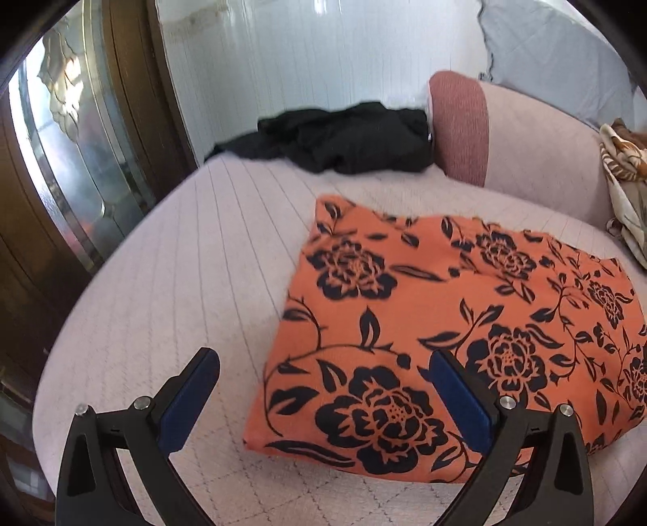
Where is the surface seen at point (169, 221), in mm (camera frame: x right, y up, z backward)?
(-257, 95, -354)

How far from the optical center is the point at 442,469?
0.095 metres

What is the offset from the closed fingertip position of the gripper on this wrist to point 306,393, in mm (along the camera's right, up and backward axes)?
(-9, -33, -6)

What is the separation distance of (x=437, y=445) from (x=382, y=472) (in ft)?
0.110

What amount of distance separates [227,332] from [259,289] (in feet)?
0.172

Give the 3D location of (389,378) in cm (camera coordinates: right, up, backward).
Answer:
(4.0, -6.0, -13.9)

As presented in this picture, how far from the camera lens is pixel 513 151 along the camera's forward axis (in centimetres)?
31.8

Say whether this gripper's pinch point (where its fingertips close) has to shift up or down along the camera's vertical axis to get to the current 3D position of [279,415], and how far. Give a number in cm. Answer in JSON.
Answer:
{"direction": "down", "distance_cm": 4.3}

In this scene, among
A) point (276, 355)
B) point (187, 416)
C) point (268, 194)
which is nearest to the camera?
point (187, 416)

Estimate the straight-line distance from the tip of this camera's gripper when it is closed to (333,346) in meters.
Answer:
0.029

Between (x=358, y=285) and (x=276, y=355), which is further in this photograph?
(x=358, y=285)

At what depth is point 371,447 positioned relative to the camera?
108mm

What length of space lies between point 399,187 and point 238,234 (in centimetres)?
23.9

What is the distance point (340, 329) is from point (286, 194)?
0.256 meters

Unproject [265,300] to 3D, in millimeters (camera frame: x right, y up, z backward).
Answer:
(-53, -20, -224)

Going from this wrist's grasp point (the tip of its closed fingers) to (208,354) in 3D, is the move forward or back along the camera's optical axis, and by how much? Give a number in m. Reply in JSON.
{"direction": "back", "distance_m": 0.034}

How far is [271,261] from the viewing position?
26.0 centimetres

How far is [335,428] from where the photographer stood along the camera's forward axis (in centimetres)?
11.8

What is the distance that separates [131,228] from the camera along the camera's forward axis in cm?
64.5

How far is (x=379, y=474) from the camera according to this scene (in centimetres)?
9.9

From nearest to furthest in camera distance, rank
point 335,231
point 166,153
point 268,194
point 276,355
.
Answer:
point 276,355 < point 335,231 < point 268,194 < point 166,153

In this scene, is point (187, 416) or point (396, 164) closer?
point (187, 416)

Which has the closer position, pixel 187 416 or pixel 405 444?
pixel 187 416

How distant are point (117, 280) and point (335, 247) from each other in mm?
311

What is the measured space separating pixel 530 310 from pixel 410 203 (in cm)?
21.4

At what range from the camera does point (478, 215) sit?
0.296 m

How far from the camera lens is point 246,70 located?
0.596m
